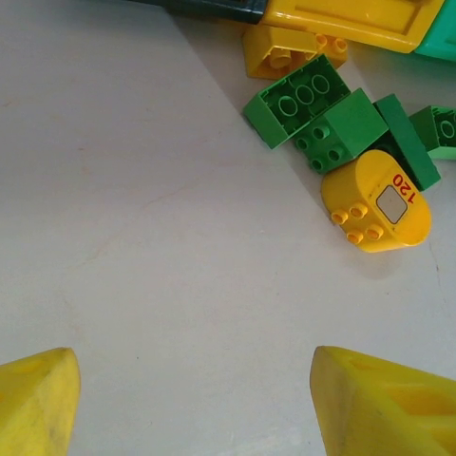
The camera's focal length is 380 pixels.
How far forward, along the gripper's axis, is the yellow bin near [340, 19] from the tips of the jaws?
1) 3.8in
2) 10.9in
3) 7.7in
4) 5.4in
3)
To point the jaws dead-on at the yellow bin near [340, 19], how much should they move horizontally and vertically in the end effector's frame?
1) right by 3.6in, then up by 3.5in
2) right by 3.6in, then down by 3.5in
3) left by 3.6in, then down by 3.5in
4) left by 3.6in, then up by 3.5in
1)
